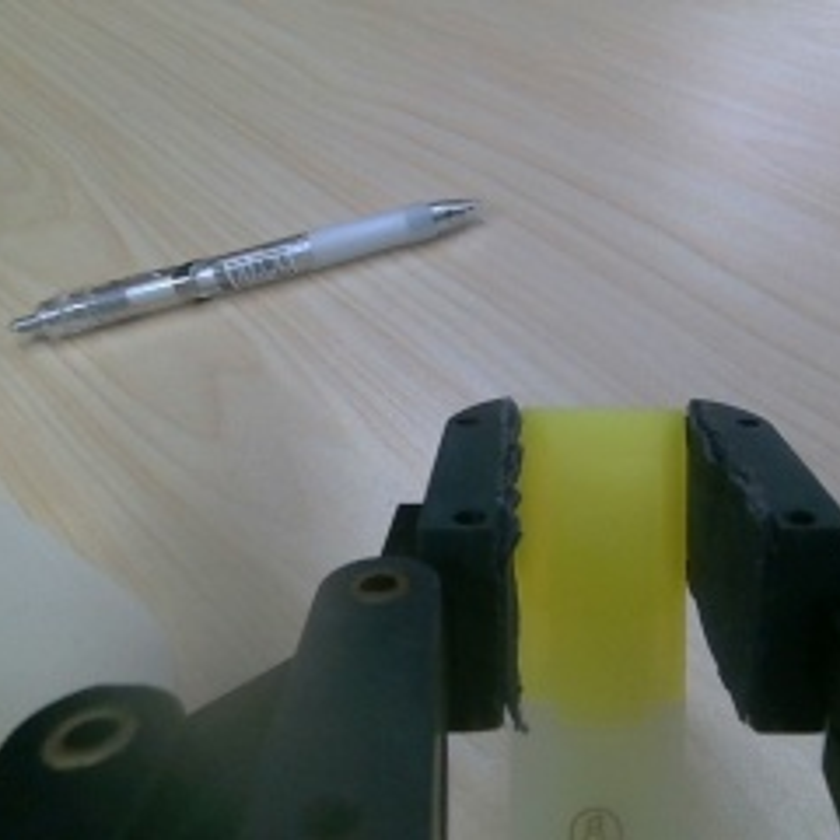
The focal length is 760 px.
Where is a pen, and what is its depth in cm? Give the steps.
Position in the image: (145, 292)
Opposite edges: (12, 328), (473, 209)
Apparent size = √((473 − 12)² + (328 − 209)²) = 476 px
Actual size ≈ 14.6 cm
Distance from the camera = focal length × actual size ÷ apparent size = 760 × 14.6 ÷ 476 = 23.3 cm
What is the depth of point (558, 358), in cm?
20.7
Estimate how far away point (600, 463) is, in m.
0.097
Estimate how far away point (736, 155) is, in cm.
24.8
